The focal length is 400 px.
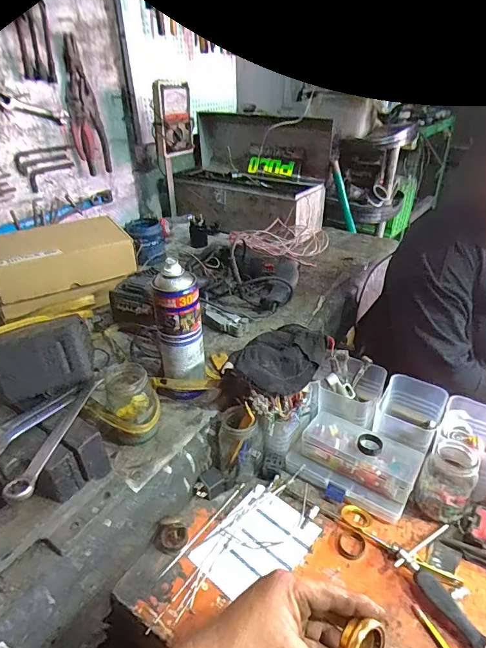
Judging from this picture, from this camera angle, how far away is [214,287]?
0.948 m

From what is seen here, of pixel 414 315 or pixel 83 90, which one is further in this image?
pixel 83 90

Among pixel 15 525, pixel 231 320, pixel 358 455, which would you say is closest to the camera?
pixel 15 525

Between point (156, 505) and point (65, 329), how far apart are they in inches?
10.00

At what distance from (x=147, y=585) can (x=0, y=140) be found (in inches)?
35.43

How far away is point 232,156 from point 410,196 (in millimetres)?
757

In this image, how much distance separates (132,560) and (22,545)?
0.136 m

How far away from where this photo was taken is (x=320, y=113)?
4.022 ft

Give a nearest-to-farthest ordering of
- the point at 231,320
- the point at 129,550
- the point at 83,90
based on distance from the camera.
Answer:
the point at 129,550
the point at 231,320
the point at 83,90

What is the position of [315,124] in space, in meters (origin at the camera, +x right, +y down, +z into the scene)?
(0.221, -0.609, 1.249)

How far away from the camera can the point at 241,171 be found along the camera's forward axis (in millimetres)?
1372

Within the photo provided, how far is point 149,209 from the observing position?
129.6 centimetres

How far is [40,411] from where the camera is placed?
48.8cm

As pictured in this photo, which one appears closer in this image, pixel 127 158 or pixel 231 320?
pixel 231 320

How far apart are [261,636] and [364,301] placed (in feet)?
2.697

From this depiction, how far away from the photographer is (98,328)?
791 mm

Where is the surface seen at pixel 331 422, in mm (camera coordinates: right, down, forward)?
(138, 154, 626)

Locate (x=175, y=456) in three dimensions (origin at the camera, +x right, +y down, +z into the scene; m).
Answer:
(-0.093, 0.182, 0.551)

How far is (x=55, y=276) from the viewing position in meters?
0.812

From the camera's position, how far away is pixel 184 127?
1.123 m

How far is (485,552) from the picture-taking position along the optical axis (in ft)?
1.586

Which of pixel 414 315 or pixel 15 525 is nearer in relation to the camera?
pixel 15 525

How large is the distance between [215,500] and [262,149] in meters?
1.109
